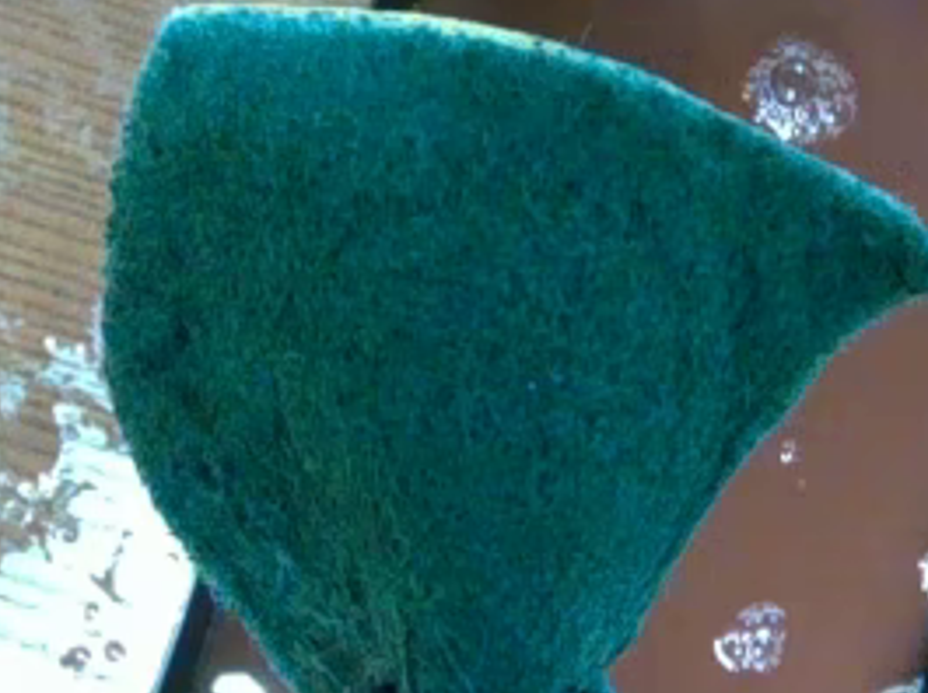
Q: What does the green sponge at column 495, row 285 measure across (centimetres)? Number only.
A: 5.9
Q: What's the depth of the green sponge at column 495, row 285 in this frame (centimetres)? Number only.
A: 8.9
